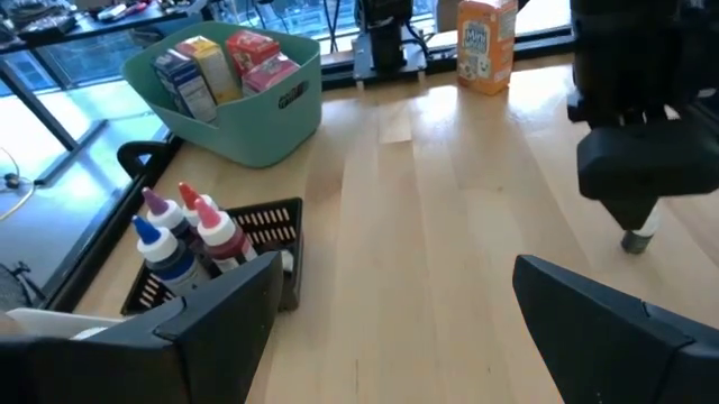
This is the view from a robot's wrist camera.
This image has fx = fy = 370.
Prompt: To back off from the lid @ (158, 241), should the gripper head right or left in the camera's view?
Response: right

Prompt: If the gripper moves left in the camera's view, relative to the lid is it heading away from it or toward it?
Response: toward it

